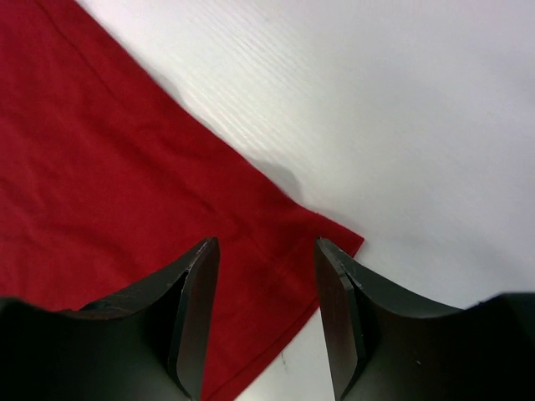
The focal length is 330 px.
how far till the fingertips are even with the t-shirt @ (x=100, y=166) I'd say 3.0 in.
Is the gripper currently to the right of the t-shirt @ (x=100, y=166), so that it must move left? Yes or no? Yes.
